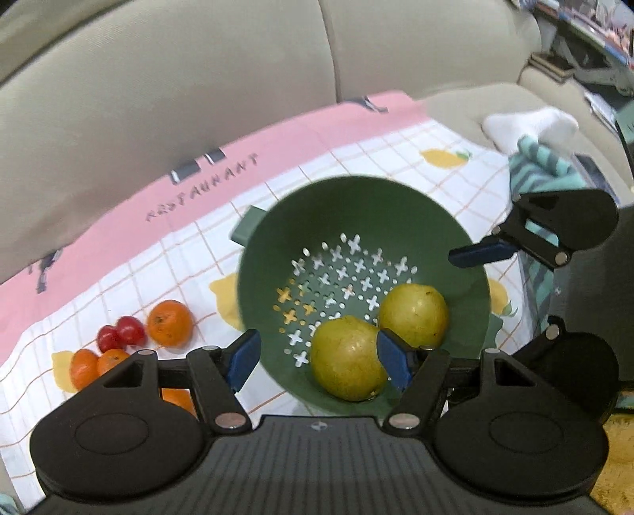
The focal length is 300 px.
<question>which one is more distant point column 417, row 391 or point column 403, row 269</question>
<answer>point column 403, row 269</answer>
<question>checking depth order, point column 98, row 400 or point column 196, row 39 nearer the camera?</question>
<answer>point column 98, row 400</answer>
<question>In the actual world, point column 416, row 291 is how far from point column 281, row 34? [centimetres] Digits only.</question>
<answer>41.2</answer>
